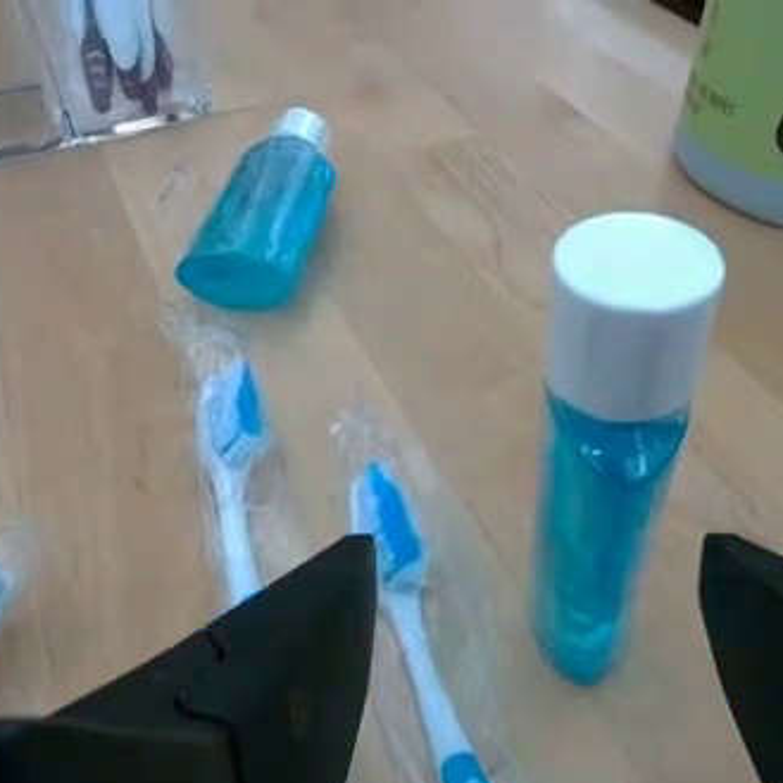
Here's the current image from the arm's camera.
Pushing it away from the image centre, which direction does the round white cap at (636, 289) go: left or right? right
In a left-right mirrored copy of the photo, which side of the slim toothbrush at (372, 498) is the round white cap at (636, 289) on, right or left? left
